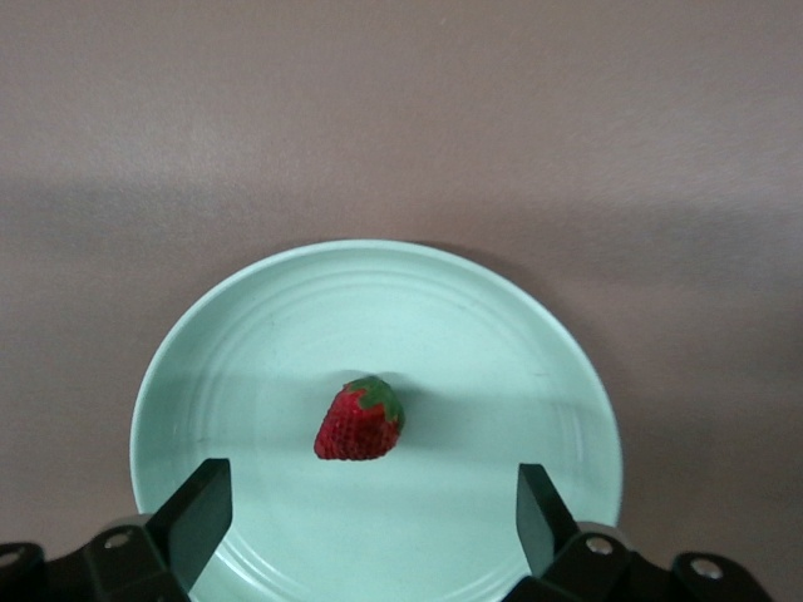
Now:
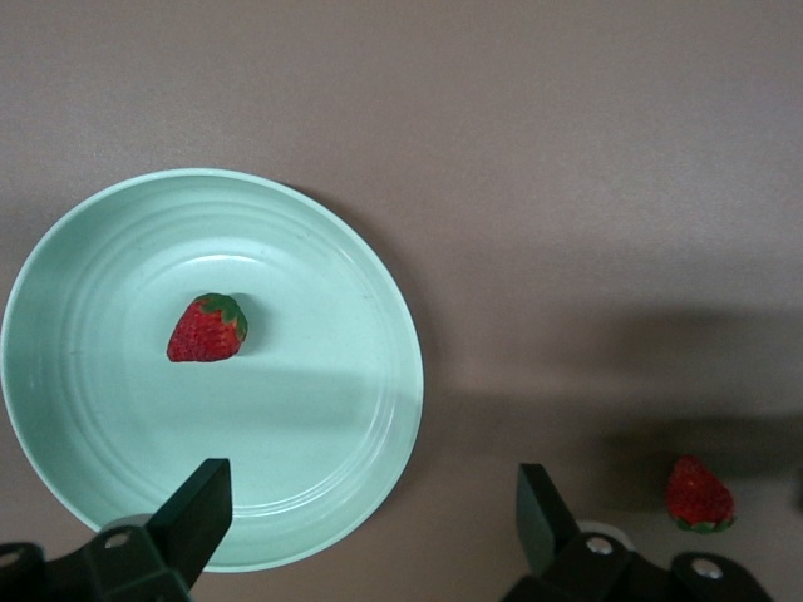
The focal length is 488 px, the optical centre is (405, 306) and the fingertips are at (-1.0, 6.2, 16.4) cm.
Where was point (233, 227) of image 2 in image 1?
[382, 297]
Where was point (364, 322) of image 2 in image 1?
[535, 401]
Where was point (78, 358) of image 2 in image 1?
[205, 445]
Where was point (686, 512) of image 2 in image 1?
out of view
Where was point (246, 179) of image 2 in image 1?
[400, 249]
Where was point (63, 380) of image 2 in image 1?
[191, 472]
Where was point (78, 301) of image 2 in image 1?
[205, 385]
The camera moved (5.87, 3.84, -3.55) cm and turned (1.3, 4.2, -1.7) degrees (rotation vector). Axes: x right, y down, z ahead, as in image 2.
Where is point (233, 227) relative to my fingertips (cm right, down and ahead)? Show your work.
Match in image 1: (382, 297)
Lens distortion: small
Without the rotation = (382, 297) rotated by (-1.3, -4.2, 1.7) degrees = (346, 307)
Disparity in x = 346 - 233 = 113 px
Pixels from centre = 346 - 405 = -59 px
Depth = (focal length × move right - pixels from centre × move ahead) / disparity = (488 × 5.87 - (-59) × (-3.55)) / 113 = (2864.56 - 209.45) / 113 = 2655.11 / 113 = 23.5 cm
Right of the camera = (x - centre x) × depth / focal length = (233 - 405) × 23.5 / 488 = -8.3 cm
Down from the camera = (y - centre y) × depth / focal length = (227 - 306) × 23.5 / 488 = -3.8 cm
From the fingertips = (right, down, depth) - fingertips = (-8.3, -3.8, 23.5) - (-1.0, 6.2, 16.4) = (-7.3, -10.0, 7.1) cm
Would closing now pinch that exact spot? no
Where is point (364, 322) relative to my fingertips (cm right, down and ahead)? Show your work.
Match in image 1: (535, 401)
Lens distortion: small
Without the rotation = (535, 401) rotated by (-1.3, -4.2, 1.7) degrees = (495, 414)
Disparity in x = 495 - 364 = 131 px
Pixels from centre = 495 - 405 = 90 px
Depth = (focal length × move right - pixels from centre × move ahead) / disparity = (488 × 5.87 - 90 × (-3.55)) / 131 = (2864.56 - (-319.5)) / 131 = 3184.06 / 131 = 24.3 cm
Right of the camera = (x - centre x) × depth / focal length = (364 - 405) × 24.3 / 488 = -2.0 cm
Down from the camera = (y - centre y) × depth / focal length = (322 - 306) × 24.3 / 488 = 0.8 cm
From the fingertips = (right, down, depth) - fingertips = (-2.0, 0.8, 24.3) - (-1.0, 6.2, 16.4) = (-1.0, -5.4, 7.9) cm
Would closing now pinch that exact spot? no
